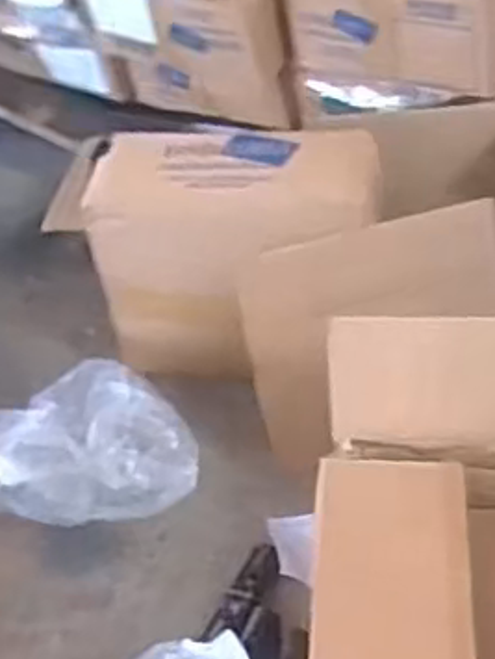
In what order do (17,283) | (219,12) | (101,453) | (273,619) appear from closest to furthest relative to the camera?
(273,619)
(101,453)
(219,12)
(17,283)

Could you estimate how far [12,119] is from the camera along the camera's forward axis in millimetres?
1637

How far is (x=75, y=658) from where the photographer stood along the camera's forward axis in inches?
41.31

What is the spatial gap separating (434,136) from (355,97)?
11.4 centimetres

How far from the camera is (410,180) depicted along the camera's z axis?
132.8cm

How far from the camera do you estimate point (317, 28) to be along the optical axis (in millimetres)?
1314

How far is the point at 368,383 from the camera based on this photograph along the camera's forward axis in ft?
3.303

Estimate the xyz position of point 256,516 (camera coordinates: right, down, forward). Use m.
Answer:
(0.010, 0.203, 1.135)

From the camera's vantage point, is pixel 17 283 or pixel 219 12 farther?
pixel 17 283

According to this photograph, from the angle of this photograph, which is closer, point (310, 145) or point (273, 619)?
point (273, 619)

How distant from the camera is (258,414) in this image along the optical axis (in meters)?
1.183

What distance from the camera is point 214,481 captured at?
1.172m

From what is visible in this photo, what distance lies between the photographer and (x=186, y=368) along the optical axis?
1216 mm

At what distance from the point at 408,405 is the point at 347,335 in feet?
0.315

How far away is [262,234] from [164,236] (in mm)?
111

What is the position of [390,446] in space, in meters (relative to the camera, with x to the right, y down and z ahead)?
(0.144, 0.118, 1.045)

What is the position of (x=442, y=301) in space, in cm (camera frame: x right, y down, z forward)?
(21.8, -3.1, 116.0)

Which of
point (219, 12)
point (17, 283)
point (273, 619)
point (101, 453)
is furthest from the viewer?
point (17, 283)

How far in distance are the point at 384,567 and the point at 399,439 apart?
0.150 metres

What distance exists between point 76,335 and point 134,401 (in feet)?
1.000

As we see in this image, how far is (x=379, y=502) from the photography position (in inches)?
38.43

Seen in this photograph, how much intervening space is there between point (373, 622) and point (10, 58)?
111.7 centimetres

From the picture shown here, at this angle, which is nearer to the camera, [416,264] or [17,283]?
[416,264]
